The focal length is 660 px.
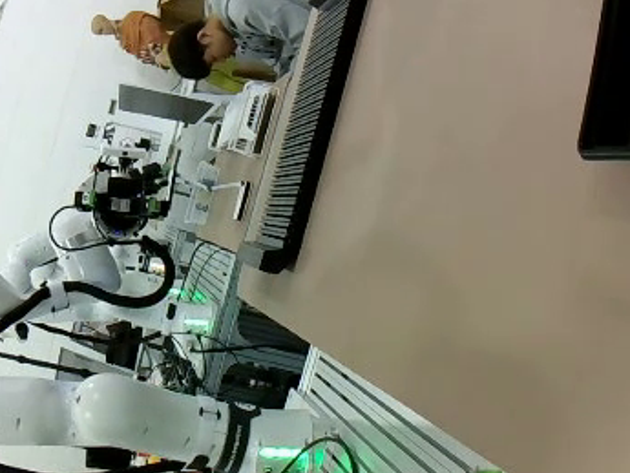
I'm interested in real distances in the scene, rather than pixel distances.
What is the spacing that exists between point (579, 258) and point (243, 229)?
1.729 m

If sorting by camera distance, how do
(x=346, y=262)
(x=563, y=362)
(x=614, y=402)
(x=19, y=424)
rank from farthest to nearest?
(x=19, y=424) → (x=346, y=262) → (x=563, y=362) → (x=614, y=402)

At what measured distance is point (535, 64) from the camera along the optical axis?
0.470 meters

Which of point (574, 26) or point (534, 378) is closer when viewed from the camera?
point (534, 378)

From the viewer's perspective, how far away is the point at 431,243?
56.1 centimetres

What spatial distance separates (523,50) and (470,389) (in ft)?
0.867

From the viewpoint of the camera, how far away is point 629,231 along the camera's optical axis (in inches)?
13.31

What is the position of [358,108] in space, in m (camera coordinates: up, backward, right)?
(0.165, -0.835, 0.057)

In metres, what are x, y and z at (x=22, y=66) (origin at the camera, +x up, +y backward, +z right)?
(1.349, -4.591, -2.199)

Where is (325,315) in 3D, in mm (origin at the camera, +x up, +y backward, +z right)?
(-90, -751, 13)

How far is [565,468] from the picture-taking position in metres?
0.329

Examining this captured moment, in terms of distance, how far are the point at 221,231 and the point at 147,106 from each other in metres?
0.625

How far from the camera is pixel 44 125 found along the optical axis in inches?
185.34

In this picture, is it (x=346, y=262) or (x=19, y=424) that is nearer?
(x=346, y=262)

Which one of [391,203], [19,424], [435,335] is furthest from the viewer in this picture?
[19,424]

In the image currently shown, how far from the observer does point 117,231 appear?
1074mm

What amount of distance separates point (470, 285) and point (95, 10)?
4938 millimetres

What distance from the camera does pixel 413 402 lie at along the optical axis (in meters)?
0.509

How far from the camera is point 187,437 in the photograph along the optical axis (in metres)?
0.972

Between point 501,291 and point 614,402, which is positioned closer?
point 614,402

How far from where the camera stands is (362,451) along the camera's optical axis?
2.908 feet

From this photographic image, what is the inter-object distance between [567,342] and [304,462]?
72.1 centimetres

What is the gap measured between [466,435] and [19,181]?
16.122 feet
